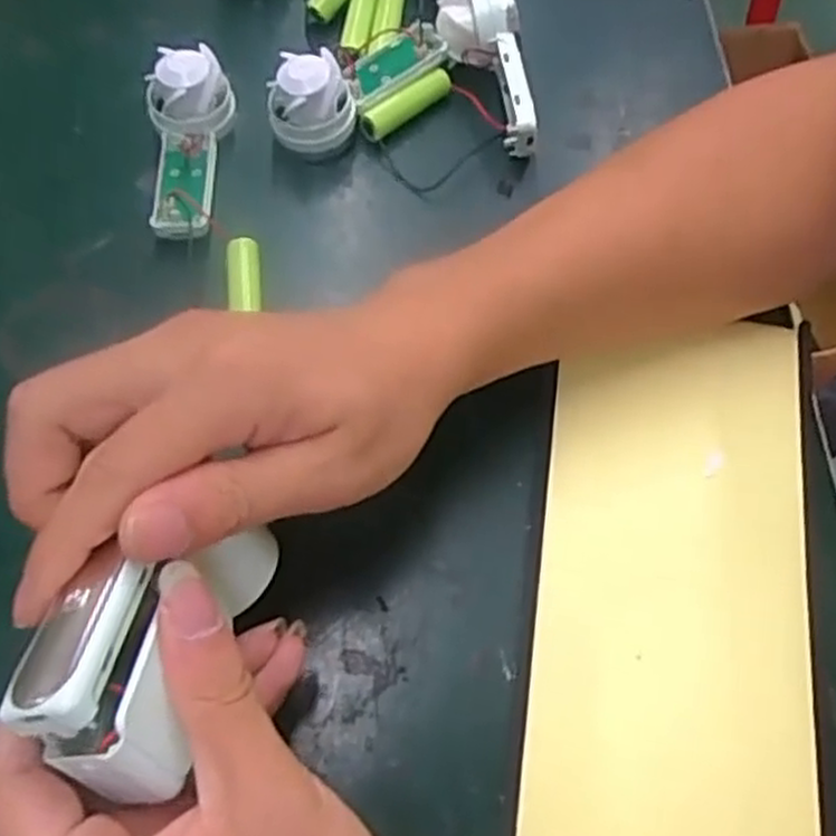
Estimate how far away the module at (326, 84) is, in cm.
40.4
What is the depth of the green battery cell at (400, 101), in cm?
41.4
